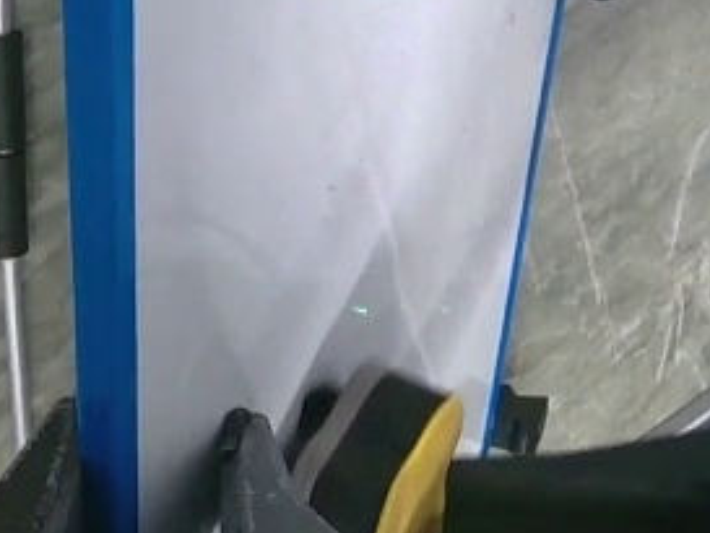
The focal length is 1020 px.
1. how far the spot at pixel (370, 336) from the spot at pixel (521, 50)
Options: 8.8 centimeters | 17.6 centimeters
8.8 centimeters
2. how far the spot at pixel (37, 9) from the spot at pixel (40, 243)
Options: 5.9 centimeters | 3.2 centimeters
5.9 centimeters
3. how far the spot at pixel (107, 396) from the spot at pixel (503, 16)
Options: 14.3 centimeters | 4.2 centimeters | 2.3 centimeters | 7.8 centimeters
14.3 centimeters
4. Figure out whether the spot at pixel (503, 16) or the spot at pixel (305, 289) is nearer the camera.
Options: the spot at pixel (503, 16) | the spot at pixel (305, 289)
the spot at pixel (305, 289)
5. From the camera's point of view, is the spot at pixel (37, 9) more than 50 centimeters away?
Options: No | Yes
No
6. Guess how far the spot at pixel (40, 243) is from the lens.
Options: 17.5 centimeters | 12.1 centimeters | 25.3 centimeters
25.3 centimeters
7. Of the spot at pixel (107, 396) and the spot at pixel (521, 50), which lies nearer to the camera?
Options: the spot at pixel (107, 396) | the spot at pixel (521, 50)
the spot at pixel (107, 396)
